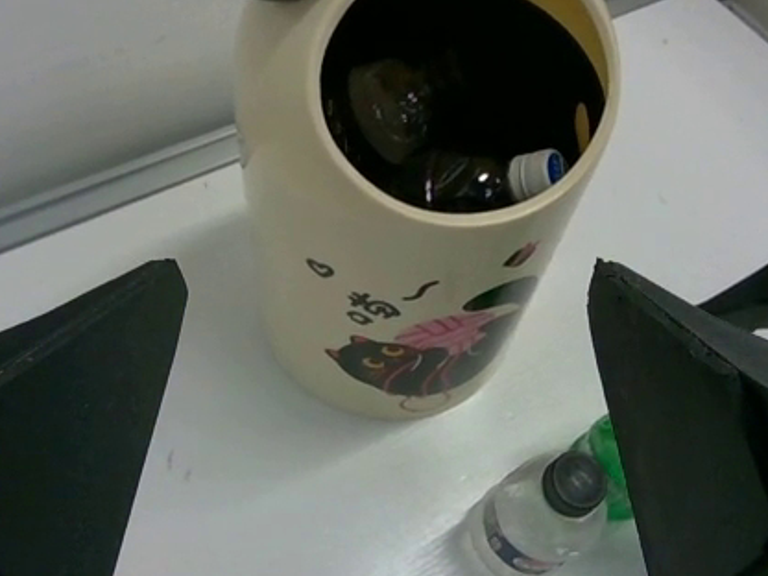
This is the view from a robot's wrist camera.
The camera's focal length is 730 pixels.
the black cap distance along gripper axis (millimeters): 39
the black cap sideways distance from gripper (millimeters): right 90
